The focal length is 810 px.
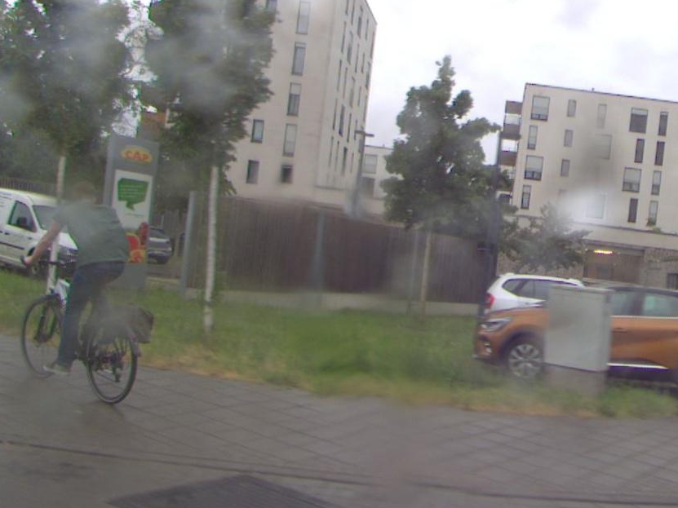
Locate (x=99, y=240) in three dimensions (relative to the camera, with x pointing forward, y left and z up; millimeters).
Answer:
(6881, 1825, 97)

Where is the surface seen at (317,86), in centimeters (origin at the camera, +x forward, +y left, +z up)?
(5979, 130, 1159)

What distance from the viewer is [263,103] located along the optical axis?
1066 cm

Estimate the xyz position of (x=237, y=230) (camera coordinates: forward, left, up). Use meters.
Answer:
(20.06, 2.32, 0.53)

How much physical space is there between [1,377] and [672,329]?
8.30 m

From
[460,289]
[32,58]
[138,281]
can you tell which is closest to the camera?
[138,281]

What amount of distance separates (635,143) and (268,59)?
71.1 m

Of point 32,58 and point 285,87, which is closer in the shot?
point 32,58

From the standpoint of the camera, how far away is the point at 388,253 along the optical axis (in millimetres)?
23961

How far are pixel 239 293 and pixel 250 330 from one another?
247 inches

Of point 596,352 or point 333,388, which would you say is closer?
point 333,388

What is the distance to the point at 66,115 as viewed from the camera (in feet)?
44.6

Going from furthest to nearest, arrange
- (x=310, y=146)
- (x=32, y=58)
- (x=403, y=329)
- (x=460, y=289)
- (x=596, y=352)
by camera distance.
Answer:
(x=310, y=146) → (x=460, y=289) → (x=403, y=329) → (x=32, y=58) → (x=596, y=352)

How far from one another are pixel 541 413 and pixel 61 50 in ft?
31.2

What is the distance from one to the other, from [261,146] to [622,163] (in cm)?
3615

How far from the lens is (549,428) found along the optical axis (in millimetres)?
7307

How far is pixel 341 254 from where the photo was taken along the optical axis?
22.6 m

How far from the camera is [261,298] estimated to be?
20.7 meters

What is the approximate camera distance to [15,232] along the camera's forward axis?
19.3 metres

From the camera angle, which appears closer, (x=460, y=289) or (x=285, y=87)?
(x=460, y=289)

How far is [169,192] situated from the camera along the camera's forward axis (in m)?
36.0

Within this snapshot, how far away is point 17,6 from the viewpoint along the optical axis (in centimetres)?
1305

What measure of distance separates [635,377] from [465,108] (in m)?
9.33
